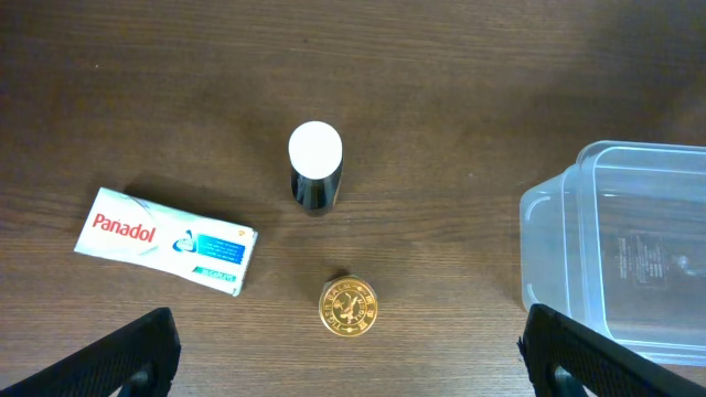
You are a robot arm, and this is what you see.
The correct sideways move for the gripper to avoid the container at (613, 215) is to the left.
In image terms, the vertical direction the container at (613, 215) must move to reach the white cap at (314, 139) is up.
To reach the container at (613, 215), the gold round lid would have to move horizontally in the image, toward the right.
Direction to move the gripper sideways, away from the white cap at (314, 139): right.
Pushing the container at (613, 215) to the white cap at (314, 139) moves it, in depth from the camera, closer
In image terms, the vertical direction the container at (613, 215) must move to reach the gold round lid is down.
